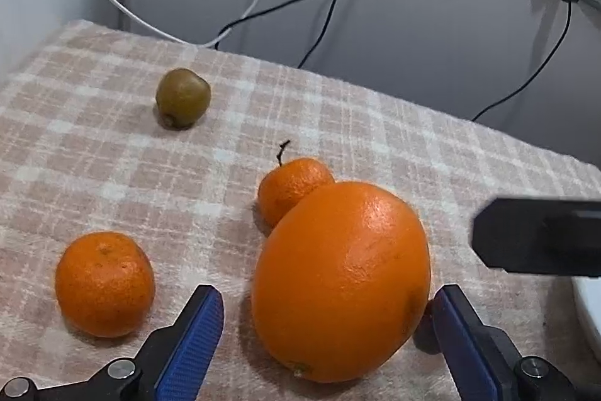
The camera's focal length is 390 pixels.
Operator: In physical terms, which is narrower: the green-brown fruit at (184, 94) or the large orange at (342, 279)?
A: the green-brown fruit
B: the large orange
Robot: A
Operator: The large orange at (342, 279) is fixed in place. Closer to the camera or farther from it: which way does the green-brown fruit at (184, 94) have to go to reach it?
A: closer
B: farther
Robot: A
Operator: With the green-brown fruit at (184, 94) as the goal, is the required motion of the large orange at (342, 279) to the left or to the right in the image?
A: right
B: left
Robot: B
